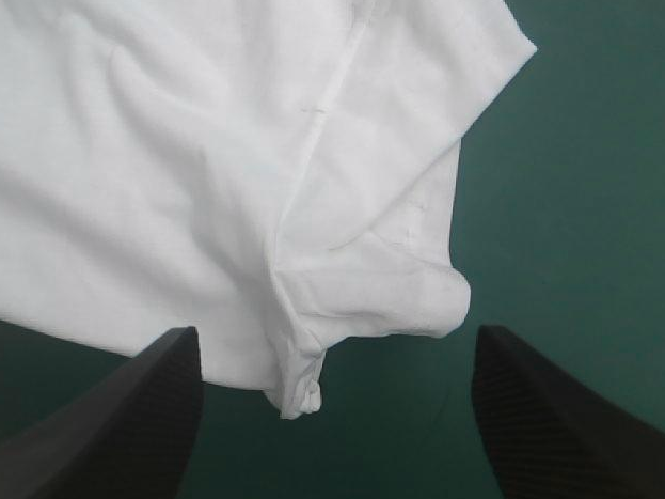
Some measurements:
(1) Can you tell if the point at [439, 192] is more than 0.13 meters away from the camera?
Solution: Yep.
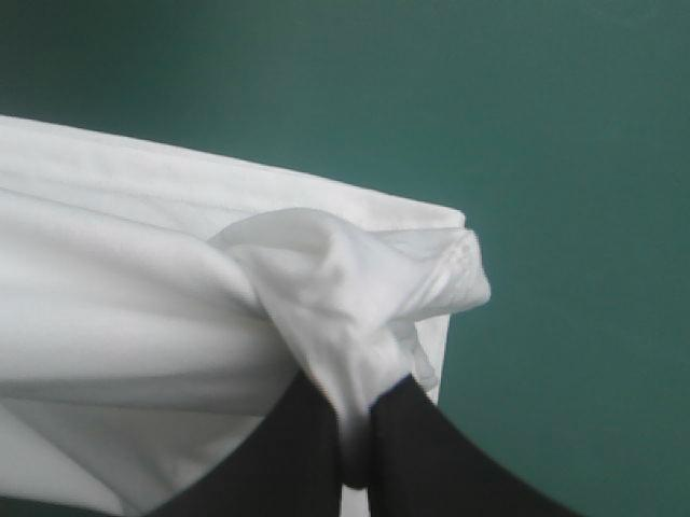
(2) Can you tell if the point at [264, 103] is more than 0.1 meters away from the camera?
Solution: Yep.
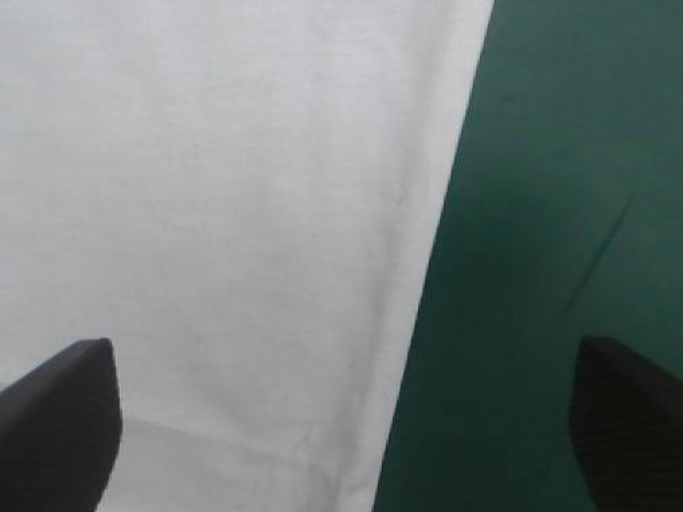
(3) Can you tell if the point at [4, 129] is more than 0.14 meters away from the camera?
Solution: Yep.
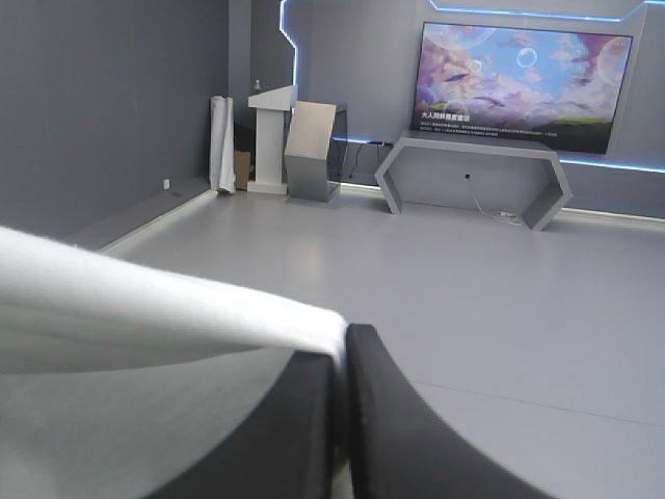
(4) Can you tell if the point at [220, 470] is more than 0.051 meters away from the camera?
Solution: Yep.
